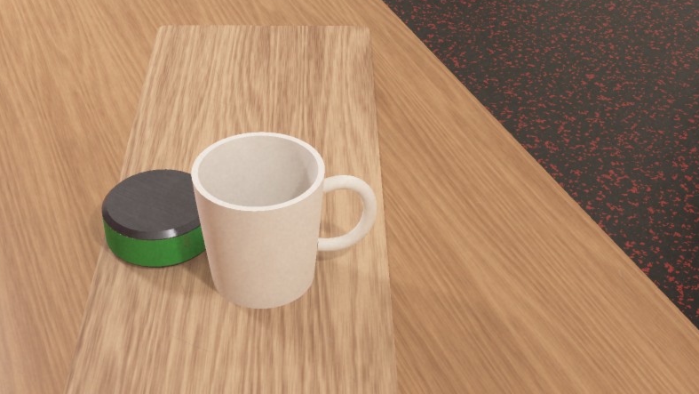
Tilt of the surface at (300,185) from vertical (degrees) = 5
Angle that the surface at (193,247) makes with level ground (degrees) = 90
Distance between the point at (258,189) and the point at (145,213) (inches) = 3.4
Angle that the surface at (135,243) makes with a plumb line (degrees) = 1
